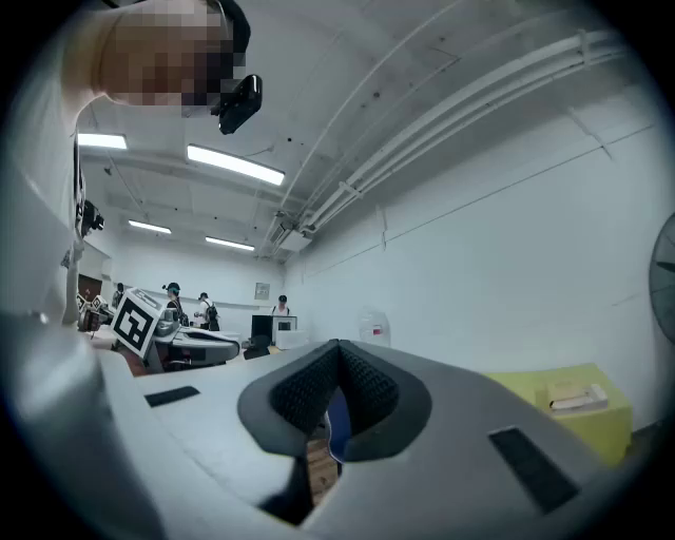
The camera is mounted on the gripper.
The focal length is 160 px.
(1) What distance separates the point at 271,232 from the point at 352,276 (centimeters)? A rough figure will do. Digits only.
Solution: 287
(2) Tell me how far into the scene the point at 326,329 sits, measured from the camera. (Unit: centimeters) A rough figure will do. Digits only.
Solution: 285
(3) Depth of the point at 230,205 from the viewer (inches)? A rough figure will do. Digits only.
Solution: 125
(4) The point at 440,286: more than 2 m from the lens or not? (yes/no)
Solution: no
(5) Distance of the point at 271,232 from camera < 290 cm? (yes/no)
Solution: no
